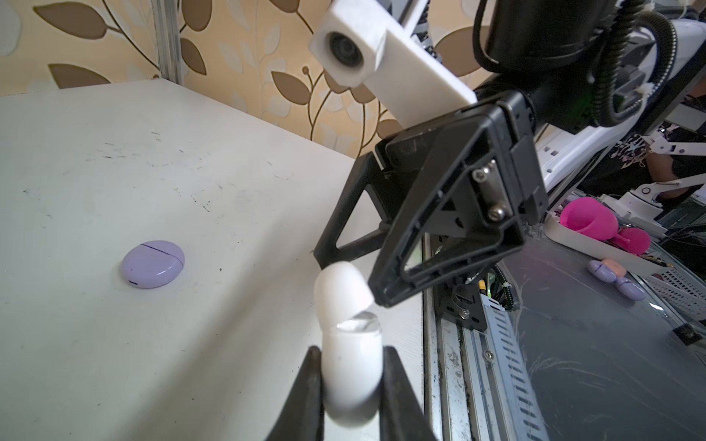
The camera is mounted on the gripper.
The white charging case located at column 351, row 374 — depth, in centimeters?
7.4
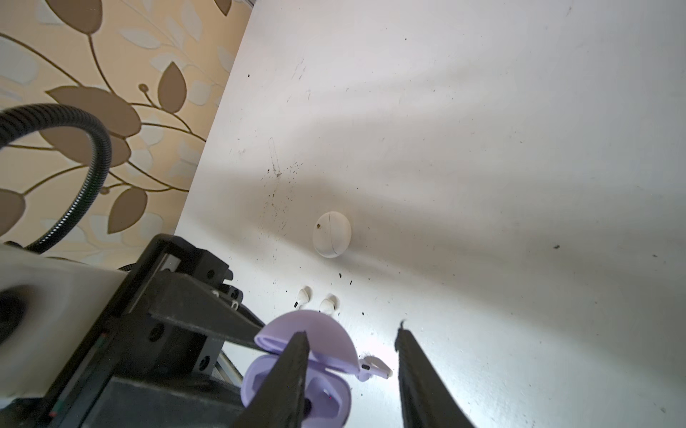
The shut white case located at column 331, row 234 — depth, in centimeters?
26.2
